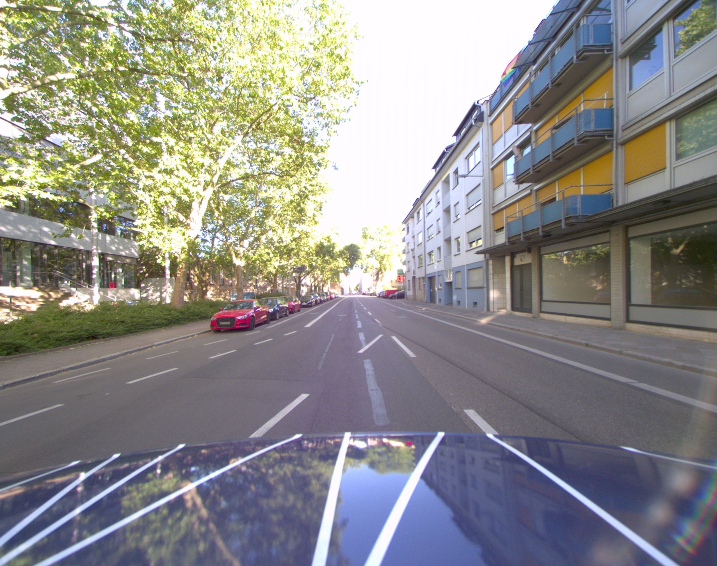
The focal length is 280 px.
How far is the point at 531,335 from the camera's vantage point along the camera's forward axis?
394 inches

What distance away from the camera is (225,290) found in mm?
51374

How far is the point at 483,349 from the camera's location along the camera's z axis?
7.85m

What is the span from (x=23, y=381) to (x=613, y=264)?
16233 millimetres

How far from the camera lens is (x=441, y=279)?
90.9 feet

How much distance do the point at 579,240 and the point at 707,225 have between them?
380 centimetres

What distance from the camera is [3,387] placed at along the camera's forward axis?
16.9ft

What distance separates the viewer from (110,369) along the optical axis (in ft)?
21.9

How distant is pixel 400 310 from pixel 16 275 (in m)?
26.7

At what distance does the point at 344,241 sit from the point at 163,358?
4612cm

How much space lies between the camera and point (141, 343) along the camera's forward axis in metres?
9.66

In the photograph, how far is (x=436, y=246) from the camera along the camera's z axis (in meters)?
28.6

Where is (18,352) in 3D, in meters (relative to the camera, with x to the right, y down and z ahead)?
(-8.93, 1.83, 6.87)

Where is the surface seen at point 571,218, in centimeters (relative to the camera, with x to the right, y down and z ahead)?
(704, -210, 950)

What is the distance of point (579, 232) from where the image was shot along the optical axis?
10723mm

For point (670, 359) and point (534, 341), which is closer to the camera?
point (670, 359)

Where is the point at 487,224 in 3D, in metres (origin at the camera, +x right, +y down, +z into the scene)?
(8.13, -3.62, 17.93)

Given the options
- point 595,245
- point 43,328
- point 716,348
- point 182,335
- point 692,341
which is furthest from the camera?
point 182,335

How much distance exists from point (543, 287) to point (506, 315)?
306 cm

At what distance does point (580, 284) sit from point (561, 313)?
7.82ft

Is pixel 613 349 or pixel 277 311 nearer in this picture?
pixel 613 349

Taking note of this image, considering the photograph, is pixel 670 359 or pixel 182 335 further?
pixel 182 335

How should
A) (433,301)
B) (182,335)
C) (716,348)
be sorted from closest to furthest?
(716,348), (182,335), (433,301)
